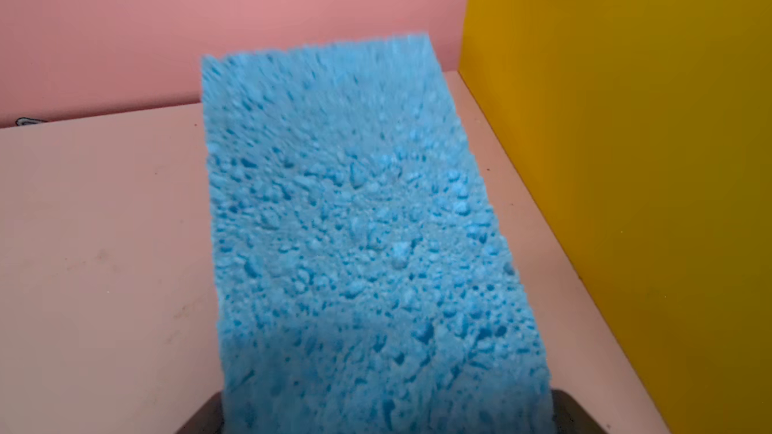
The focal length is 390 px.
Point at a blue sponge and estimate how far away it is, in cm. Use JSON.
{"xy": [320, 270], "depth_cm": 9.7}
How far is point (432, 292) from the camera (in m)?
0.096
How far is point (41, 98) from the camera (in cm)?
39.1
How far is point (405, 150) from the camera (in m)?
0.118
